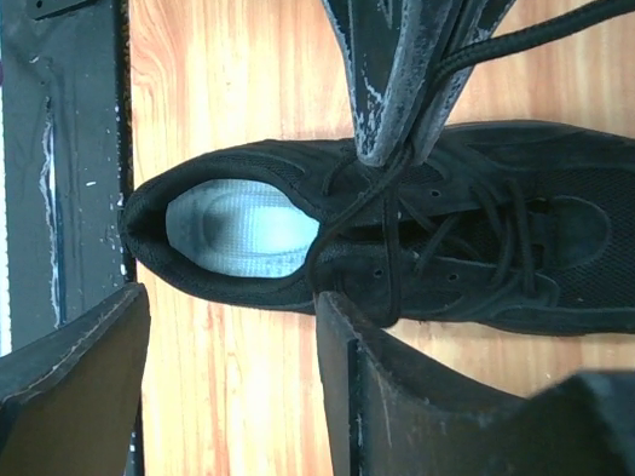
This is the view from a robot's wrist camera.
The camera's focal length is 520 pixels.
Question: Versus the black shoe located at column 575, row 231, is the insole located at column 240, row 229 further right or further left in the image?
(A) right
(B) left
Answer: (B) left

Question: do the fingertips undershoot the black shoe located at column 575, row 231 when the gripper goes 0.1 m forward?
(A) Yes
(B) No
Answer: (B) No

